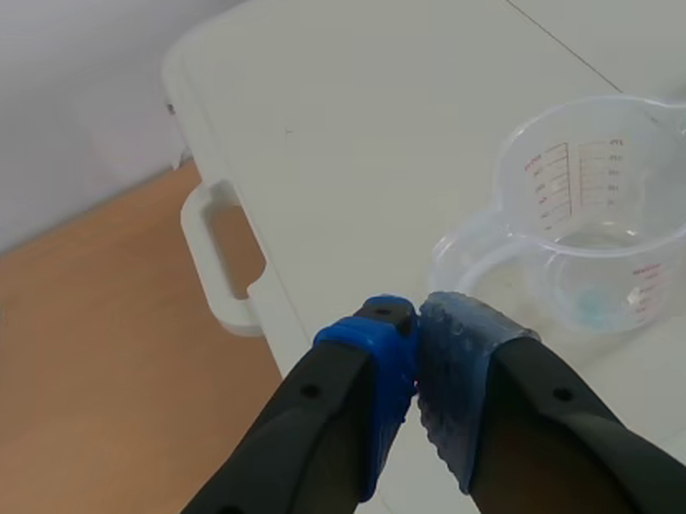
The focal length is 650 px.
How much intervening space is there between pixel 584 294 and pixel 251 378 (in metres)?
0.385

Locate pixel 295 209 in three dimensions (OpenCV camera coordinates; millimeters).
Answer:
(-31, -30, 431)

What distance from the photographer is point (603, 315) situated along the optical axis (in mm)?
312

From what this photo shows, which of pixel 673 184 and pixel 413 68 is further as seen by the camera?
pixel 413 68

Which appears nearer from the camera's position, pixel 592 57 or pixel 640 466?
pixel 640 466

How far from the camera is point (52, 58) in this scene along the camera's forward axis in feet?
2.346

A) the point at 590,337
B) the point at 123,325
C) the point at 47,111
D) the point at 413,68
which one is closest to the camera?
the point at 590,337

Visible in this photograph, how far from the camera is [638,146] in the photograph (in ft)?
0.997

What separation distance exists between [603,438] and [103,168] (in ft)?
2.714

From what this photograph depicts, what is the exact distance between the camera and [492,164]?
1.352 ft

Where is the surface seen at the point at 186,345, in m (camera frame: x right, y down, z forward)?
(-0.158, 0.090, 0.658)

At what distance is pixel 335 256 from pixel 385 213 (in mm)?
43

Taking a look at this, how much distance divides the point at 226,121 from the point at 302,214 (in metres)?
0.128

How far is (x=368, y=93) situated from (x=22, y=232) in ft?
1.825

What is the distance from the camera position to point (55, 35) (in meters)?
0.701

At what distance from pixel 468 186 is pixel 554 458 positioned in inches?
13.24

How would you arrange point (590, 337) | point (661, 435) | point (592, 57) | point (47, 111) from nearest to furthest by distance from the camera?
point (661, 435) → point (590, 337) → point (592, 57) → point (47, 111)

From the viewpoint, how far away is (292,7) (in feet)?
1.924

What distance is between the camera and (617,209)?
335 mm

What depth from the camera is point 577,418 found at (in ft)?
0.264

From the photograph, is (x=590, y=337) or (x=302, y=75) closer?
(x=590, y=337)

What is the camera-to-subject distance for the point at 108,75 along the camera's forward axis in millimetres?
751

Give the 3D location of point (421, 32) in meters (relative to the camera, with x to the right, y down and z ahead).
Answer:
(0.061, -0.173, 0.516)
